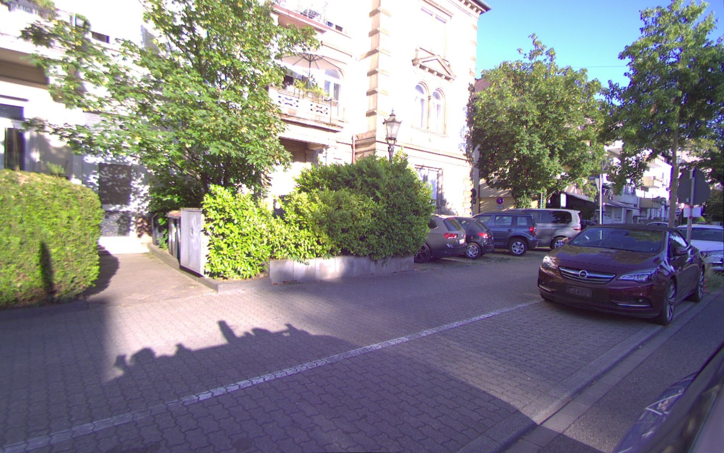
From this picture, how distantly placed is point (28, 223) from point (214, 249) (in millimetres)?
2633

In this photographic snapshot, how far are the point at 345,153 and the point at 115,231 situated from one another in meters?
9.85

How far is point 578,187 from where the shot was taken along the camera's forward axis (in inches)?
1217

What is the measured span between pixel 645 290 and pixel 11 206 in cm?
819

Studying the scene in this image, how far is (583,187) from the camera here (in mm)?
27676

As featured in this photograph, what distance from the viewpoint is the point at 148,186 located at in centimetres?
1089

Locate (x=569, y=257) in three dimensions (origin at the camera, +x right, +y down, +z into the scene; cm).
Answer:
(346, 56, 610)

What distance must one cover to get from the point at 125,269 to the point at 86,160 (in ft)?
13.1

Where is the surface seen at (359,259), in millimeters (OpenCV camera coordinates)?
(49, 795, 8398)

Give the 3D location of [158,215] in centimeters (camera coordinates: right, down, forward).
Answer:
(-519, -17, 978)

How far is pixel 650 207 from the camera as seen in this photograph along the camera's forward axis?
5203cm

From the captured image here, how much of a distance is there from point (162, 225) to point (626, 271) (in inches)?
413

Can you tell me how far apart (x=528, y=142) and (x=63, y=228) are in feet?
62.3

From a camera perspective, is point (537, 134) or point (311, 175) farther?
point (537, 134)

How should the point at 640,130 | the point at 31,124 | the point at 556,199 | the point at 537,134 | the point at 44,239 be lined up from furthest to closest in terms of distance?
the point at 556,199
the point at 537,134
the point at 640,130
the point at 31,124
the point at 44,239

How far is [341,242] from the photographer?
26.4 ft

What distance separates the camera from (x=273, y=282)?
7.02 m

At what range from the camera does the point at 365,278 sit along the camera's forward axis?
802cm

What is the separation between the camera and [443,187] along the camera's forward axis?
1978 centimetres

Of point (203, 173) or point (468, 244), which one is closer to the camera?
point (203, 173)

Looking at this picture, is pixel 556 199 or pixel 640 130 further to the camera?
pixel 556 199

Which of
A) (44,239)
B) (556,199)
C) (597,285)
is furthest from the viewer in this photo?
(556,199)

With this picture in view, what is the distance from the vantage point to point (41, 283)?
4709mm
